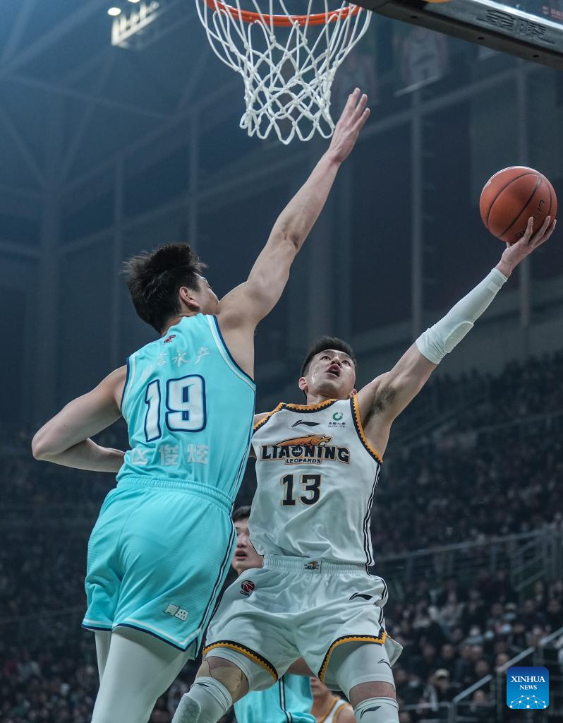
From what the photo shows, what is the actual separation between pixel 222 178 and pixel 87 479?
802 centimetres

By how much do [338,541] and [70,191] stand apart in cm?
2231

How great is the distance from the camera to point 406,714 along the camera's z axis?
11008 millimetres

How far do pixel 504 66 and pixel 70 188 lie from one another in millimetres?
11826

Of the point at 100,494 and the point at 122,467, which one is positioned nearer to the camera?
the point at 122,467

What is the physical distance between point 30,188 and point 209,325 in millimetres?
22790

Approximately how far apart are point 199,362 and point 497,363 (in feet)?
49.8

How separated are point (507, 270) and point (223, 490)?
1.88m

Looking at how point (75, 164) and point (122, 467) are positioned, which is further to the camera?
point (75, 164)

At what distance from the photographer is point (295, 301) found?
21.2 metres

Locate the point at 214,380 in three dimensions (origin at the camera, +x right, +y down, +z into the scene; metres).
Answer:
(-0.22, 0.06, 3.09)

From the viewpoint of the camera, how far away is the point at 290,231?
136 inches

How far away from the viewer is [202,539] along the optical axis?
2848 millimetres

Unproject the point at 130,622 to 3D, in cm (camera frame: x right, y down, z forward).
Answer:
(-43, 75, 270)

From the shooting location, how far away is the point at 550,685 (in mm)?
10719

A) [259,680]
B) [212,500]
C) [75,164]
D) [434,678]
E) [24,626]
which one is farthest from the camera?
[75,164]

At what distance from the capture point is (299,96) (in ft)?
18.5

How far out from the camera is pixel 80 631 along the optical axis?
16750 millimetres

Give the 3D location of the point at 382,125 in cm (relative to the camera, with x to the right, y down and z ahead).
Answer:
(222, -518, 2061)

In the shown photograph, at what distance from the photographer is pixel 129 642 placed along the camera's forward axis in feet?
8.85

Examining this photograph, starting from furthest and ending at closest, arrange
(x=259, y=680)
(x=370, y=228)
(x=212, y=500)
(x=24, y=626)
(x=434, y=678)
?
(x=370, y=228)
(x=24, y=626)
(x=434, y=678)
(x=259, y=680)
(x=212, y=500)

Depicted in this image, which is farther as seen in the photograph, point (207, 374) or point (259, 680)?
point (259, 680)

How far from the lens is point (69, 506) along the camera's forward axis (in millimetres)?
19469
